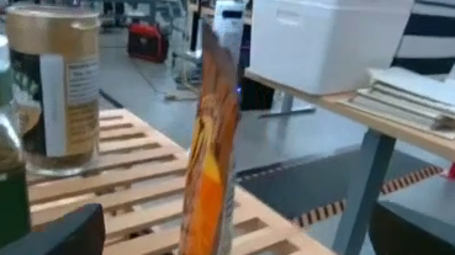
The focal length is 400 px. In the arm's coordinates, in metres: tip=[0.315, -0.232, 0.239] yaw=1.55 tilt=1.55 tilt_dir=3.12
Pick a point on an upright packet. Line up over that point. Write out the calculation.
Upright packet: at (209, 184)
Spot straight below the gripper: below the image
Error right in the image ≈ -0.008 m
Error up in the image ≈ 0.025 m
Image right, in the arm's axes = (cos(yaw), sin(yaw)) = (cos(1.55), sin(1.55)) = (0.021, 1.000)
Image up, in the arm's axes = (-sin(yaw), cos(yaw)) = (-1.000, 0.021)
Move = error right × image right + error up × image up = -0.008 × (0.021, 1.000) + 0.025 × (-1.000, 0.021) = (-0.025, -0.007) m
Goal = tip + move = (0.315, -0.232) + (-0.025, -0.007) = (0.290, -0.239) m
Length of the move = √((-0.025)² + (-0.007)²) = 0.026 m
Lined up before the move (within 0.02 m)? 0.026 ≥ 0.02, so no
